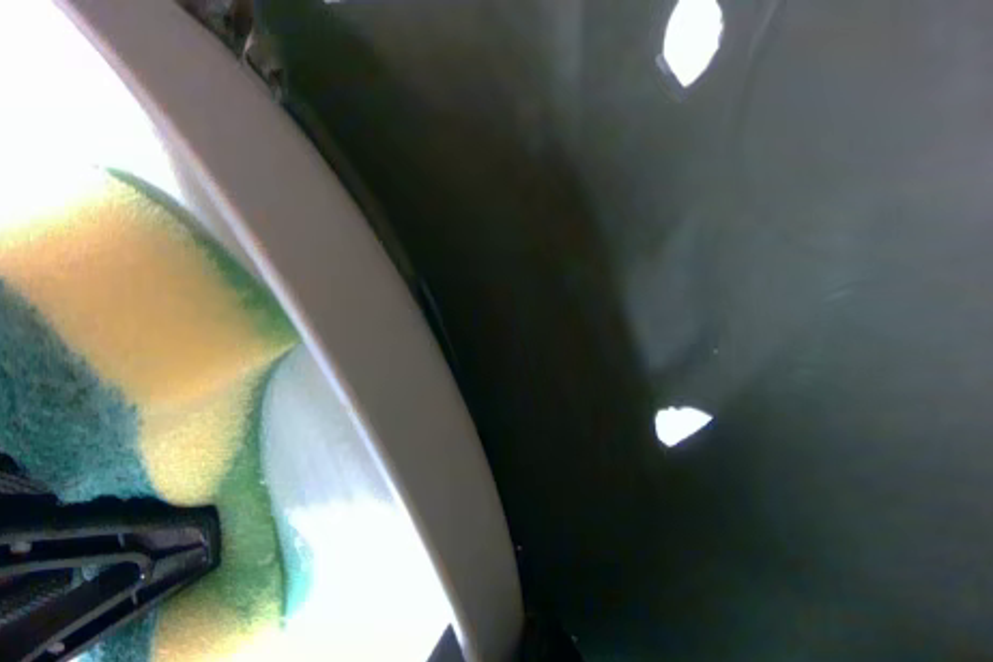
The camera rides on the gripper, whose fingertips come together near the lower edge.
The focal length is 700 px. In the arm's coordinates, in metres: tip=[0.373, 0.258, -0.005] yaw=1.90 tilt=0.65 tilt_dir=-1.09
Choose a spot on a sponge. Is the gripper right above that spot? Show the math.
Sponge: pixel (89, 321)
Spot straight below the gripper: (544, 597)
Gap right in the picture ≈ -0.063 m
Gap up in the picture ≈ 0.035 m
Picture right, in the arm's axes = (cos(yaw), sin(yaw)) = (cos(1.90), sin(1.90)) = (-0.323, 0.946)
Picture up, in the arm's axes = (-sin(yaw), cos(yaw)) = (-0.946, -0.323)
Move = gap right · picture right + gap up · picture up = -0.063 · (-0.323, 0.946) + 0.035 · (-0.946, -0.323) = (-0.013, -0.071) m
Goal = tip + move = (0.373, 0.258) + (-0.013, -0.071) = (0.360, 0.187) m
Distance to move = √((-0.013)² + (-0.071)²) = 0.072 m
Lined up (within 0.02 m)? 0.072 ≥ 0.02, so no
